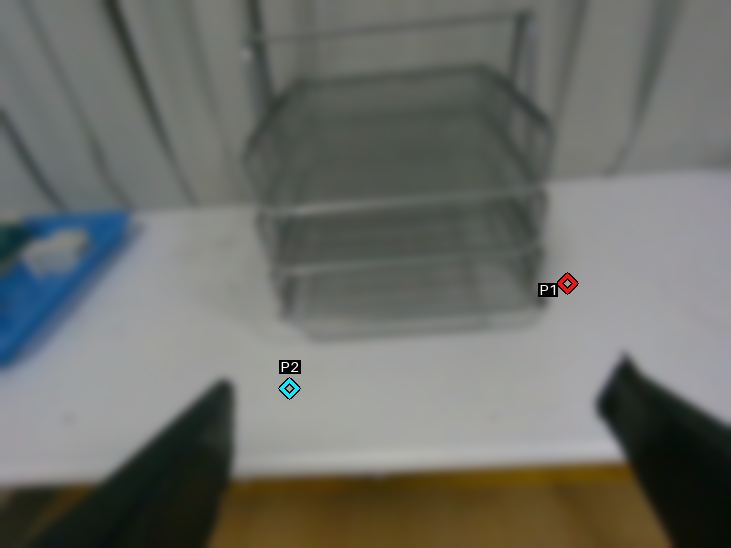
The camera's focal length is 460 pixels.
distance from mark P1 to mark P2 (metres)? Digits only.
0.31
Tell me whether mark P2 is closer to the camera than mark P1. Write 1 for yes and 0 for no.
1
